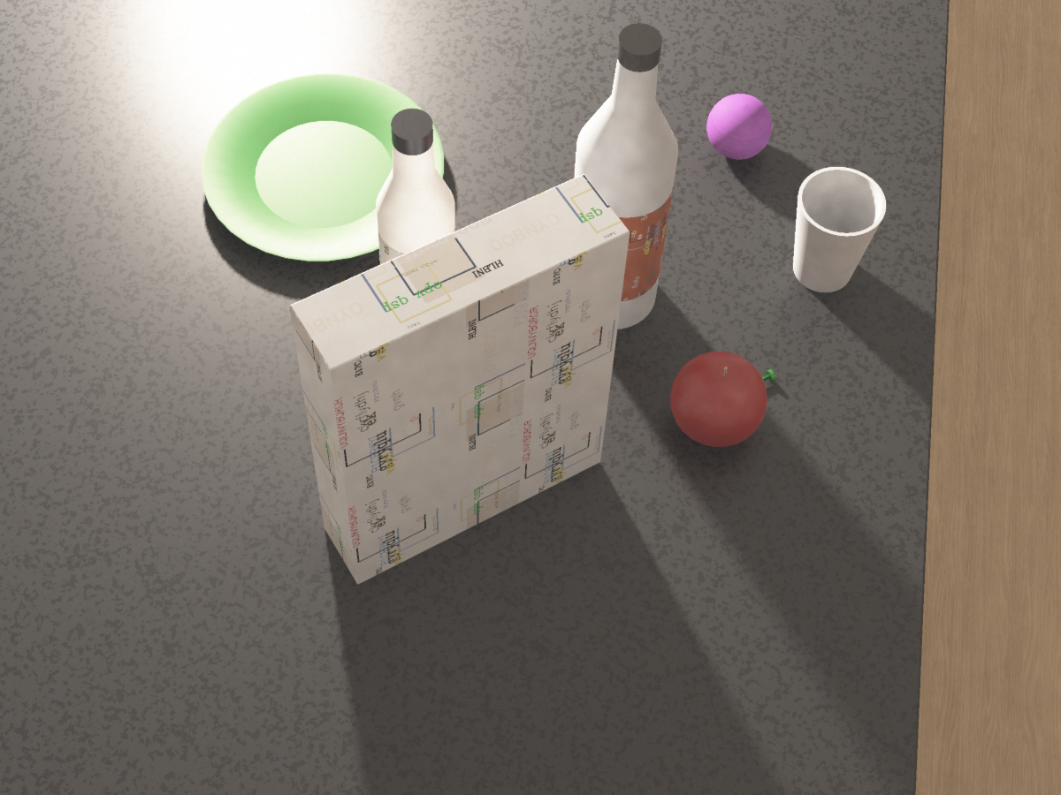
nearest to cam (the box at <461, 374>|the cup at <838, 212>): box
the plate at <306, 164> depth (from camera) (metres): 1.50
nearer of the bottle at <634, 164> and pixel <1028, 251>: bottle at <634, 164>
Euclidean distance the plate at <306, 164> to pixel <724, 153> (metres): 0.36
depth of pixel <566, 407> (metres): 1.25
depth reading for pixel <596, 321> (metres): 1.17
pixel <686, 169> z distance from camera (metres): 1.51
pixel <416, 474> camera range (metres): 1.20
